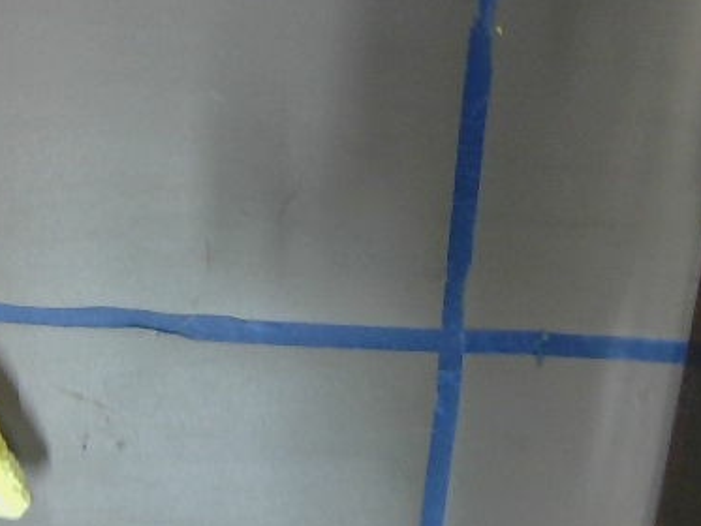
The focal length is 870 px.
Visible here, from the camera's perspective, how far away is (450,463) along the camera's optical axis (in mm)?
346

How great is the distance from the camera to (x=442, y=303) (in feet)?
1.097

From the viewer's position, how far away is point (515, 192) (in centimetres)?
32.8

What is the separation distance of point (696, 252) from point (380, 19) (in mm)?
148

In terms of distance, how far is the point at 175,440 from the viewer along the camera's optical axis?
33.6 cm

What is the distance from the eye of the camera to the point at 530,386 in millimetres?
343

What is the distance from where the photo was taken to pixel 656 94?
325 mm

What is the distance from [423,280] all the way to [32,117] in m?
0.155

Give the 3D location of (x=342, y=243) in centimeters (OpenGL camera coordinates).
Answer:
(-0.3, 0.7, -32.7)

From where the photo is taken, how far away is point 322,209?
0.324 m

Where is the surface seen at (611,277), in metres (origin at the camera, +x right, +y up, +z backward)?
(0.100, -0.006, -0.337)

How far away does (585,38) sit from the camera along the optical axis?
1.050 feet

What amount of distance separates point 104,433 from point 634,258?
0.215 m

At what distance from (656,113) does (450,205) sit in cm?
8.2

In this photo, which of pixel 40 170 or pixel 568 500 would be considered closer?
pixel 40 170

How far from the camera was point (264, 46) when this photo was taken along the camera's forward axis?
0.312 meters

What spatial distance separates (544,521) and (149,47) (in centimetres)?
24.0

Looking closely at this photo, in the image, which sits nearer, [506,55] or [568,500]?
[506,55]

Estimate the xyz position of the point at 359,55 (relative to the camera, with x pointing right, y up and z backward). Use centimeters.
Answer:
(0.3, 7.4, -31.5)

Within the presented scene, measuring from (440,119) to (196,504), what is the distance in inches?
6.99
